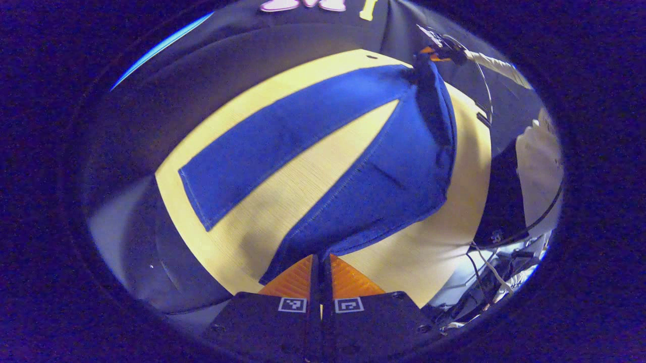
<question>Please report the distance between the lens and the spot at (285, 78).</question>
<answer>15.3 in</answer>
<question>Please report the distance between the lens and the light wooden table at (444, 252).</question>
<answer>8.0 in</answer>
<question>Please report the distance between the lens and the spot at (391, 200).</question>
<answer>9.6 in</answer>
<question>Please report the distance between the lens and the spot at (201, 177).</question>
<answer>10.3 in</answer>
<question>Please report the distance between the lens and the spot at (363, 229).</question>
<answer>8.9 in</answer>
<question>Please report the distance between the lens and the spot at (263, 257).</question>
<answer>8.4 in</answer>
